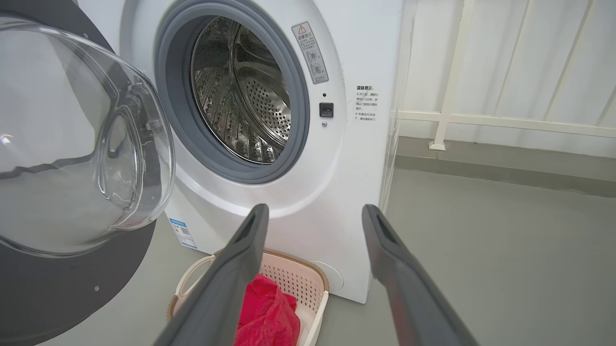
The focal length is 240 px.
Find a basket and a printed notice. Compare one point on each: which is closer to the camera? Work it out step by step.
Basket: pixel (300, 278), depth ≈ 50.8 cm
Printed notice: pixel (366, 96), depth ≈ 31.0 cm
Depths: 31.0 < 50.8
Closer to the camera: printed notice
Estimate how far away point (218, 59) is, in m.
0.619
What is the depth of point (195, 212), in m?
0.604
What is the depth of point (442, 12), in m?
0.880
